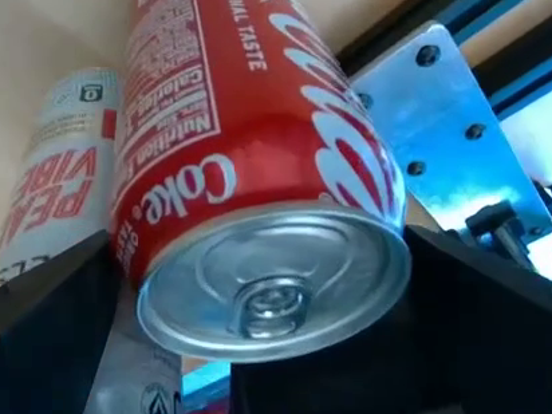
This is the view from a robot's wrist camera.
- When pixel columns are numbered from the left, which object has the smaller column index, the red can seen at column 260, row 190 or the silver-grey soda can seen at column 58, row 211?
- the silver-grey soda can
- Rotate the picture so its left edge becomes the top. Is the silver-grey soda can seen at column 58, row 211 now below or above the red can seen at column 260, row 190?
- above
